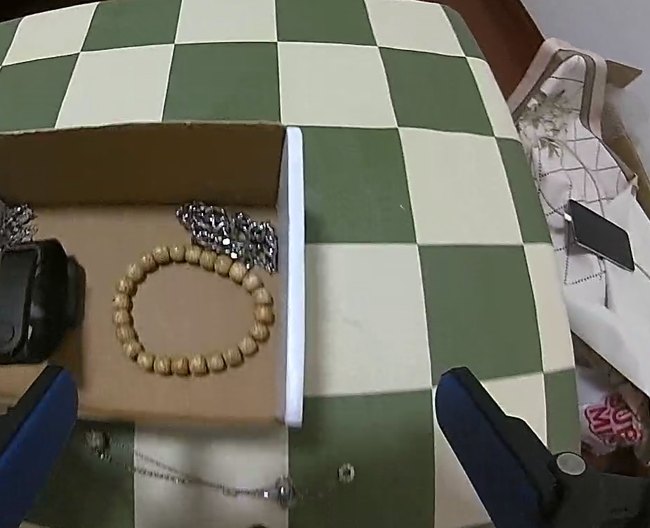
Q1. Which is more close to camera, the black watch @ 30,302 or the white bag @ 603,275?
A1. The black watch is closer.

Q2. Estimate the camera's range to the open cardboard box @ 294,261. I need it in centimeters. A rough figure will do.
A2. Roughly 16 cm from the viewpoint.

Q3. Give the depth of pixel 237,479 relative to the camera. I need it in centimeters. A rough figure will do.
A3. Approximately 19 cm.

